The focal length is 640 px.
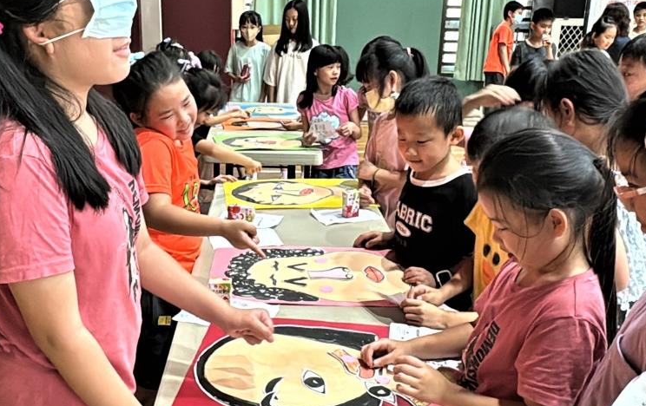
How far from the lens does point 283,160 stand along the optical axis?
10.7 feet

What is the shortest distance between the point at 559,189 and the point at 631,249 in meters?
0.68

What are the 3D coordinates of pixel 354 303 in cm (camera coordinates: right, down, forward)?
(8, 25, 157)

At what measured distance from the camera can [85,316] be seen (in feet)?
3.23

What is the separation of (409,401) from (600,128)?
1.03 meters

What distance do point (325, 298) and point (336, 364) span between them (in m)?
0.33

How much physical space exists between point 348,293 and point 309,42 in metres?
3.88

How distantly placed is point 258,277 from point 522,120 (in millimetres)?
796

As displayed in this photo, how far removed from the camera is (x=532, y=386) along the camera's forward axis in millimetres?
1042

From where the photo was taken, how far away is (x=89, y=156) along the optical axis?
0.96 meters

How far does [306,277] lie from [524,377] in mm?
773

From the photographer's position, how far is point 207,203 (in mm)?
3782

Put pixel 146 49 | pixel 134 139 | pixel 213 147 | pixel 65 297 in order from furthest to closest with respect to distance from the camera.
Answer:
pixel 146 49, pixel 213 147, pixel 134 139, pixel 65 297

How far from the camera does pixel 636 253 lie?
1646 mm

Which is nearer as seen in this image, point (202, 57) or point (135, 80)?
point (135, 80)

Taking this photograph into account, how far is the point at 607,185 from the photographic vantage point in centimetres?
114

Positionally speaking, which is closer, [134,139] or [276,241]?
[134,139]

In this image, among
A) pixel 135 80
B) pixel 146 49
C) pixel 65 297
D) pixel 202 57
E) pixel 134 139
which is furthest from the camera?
pixel 146 49

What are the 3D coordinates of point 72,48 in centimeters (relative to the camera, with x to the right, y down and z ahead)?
(-37, -23, 95)

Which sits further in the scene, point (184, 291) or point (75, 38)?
point (184, 291)

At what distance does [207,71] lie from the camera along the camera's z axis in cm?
276

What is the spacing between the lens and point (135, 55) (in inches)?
77.2

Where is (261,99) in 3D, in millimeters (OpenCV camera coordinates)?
(-531, -899, 5606)
